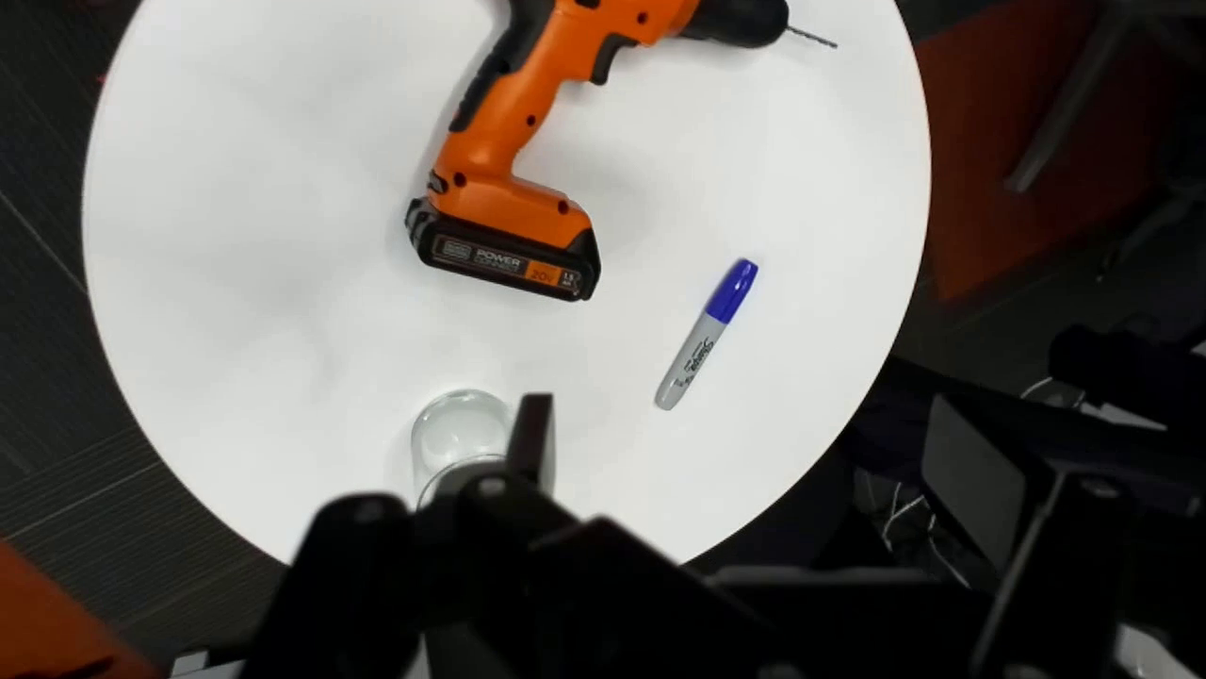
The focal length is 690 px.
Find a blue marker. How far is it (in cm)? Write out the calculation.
Position in the image: (730, 293)
Edge pixels: (660, 406), (750, 261)
Apparent span = √((750 − 660)² + (406 − 261)²) = 171 px
Actual span ≈ 13.4 cm
Depth = focal length × actual span ÷ apparent span = 690 × 13.4 ÷ 171 = 54.1 cm
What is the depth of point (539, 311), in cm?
49.9
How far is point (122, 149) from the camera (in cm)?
38.0
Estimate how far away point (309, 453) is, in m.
0.491
